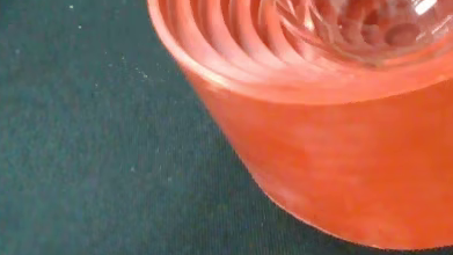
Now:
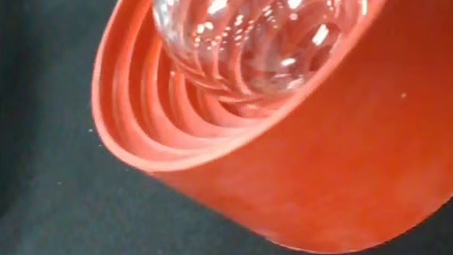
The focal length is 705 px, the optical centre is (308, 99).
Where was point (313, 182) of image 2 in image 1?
[397, 165]
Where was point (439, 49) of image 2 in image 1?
out of view
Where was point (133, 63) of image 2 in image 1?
out of view
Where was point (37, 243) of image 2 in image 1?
out of view
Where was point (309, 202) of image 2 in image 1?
[376, 184]
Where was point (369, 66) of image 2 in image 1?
out of view
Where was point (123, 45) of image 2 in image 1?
out of view
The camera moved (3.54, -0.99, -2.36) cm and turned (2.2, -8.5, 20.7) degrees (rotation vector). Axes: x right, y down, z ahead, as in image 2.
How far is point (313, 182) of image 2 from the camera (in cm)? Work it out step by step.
In image 1: (397, 165)
Lens distortion: small
Without the rotation = (397, 165) rotated by (-2.2, 8.5, -20.7) degrees = (528, 138)
Disparity in x = 528 − 313 = 215 px
Pixels from centre = 528 − 308 = 220 px
Depth = (focal length × move right − pixels from centre × move ahead) ÷ disparity = (705 × 3.54 − 220 × (-2.36)) ÷ 215 = (2495.7 − (-519.2)) ÷ 215 = 3014.9 ÷ 215 = 14.0 cm
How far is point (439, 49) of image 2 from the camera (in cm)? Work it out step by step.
In image 1: out of view, so can't triangulate
Estimated depth ≈ 13.8 cm
